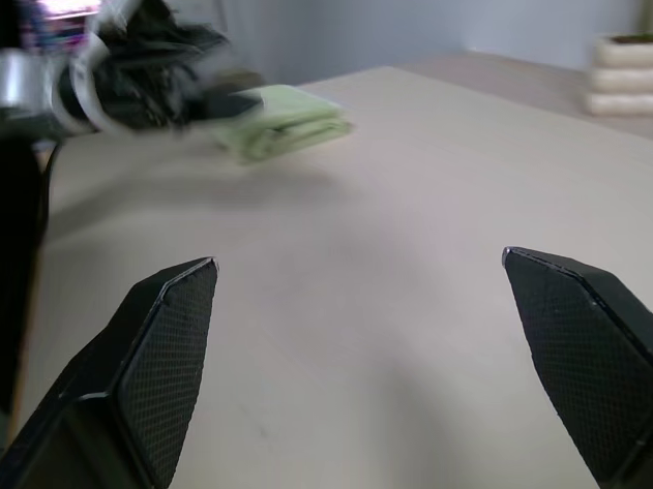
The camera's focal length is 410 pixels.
Distance from camera to point (x=48, y=124): does it exceed 20 centimetres? (yes/no)
=> Yes.
How far does the camera sit from point (x=563, y=335)? (Unit: centimeters) Round it.
=> 8
What's the depth to point (x=87, y=71)? (Unit: centimeters) Round it.
=> 29
Point (x=273, y=120) is how far from point (x=165, y=300)? (Unit: centimeters) Round it.
=> 42
